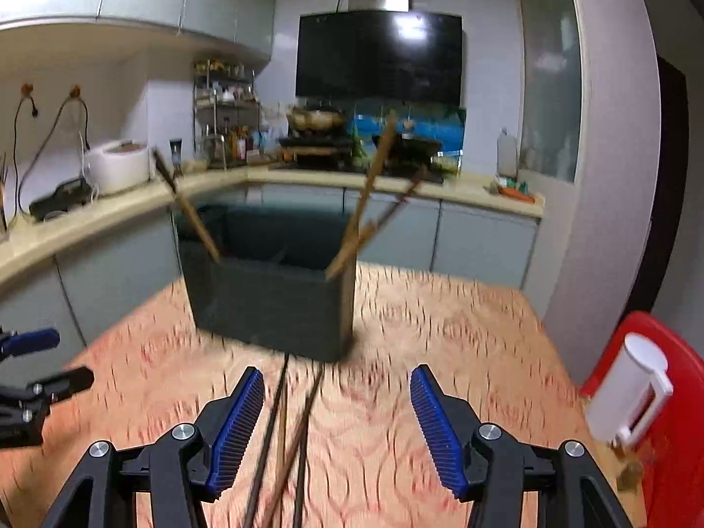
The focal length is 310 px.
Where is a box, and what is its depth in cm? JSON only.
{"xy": [269, 295], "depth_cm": 32.3}
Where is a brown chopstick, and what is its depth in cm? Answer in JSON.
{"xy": [161, 167], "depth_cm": 24.6}
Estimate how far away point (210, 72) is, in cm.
110.3
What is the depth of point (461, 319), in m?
0.442
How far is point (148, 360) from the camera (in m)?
0.331
